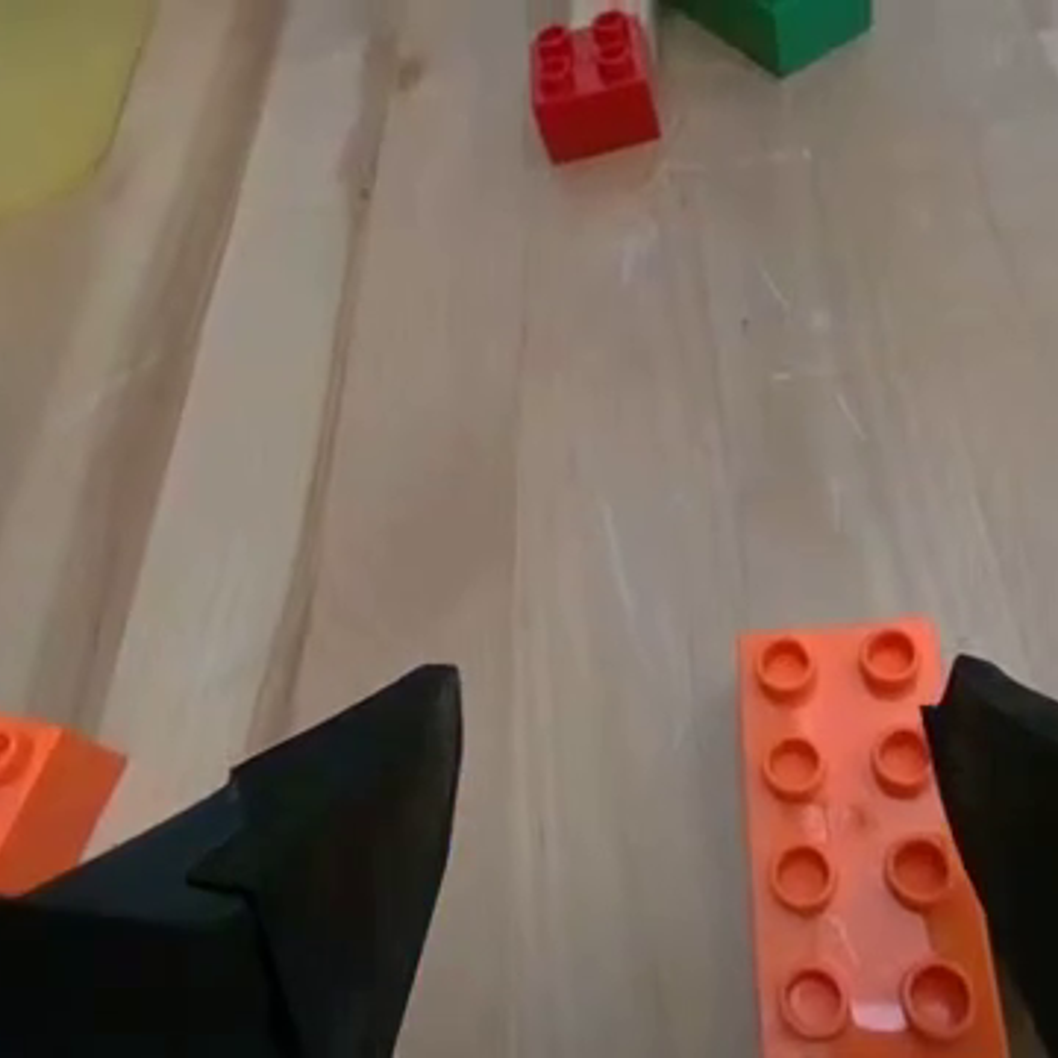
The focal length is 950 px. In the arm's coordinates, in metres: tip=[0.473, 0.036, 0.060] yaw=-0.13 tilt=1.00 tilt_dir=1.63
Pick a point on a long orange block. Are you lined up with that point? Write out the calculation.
Long orange block: pixel (865, 839)
Going straight down, the gripper lands at: (759, 810)
Gap right in the image ~ 0.015 m
Gap up in the image ~ -0.005 m
Image right, in the arm's axes = (cos(yaw), sin(yaw)) = (cos(-0.13), sin(-0.13)) = (0.992, -0.130)
Image up, in the arm's axes = (-sin(yaw), cos(yaw)) = (0.130, 0.992)
Move = gap right * image right + gap up * image up = 0.015 * (0.992, -0.130) + (-0.005) * (0.130, 0.992) = (0.014, -0.007) m
New position = tip + move = (0.473, 0.036) + (0.014, -0.007) = (0.487, 0.029) m
Distance to move = sqrt(0.014**2 + (-0.007)**2) = 0.016 m
Lined up (within 0.02 m)? 0.016 < 0.02, so yes
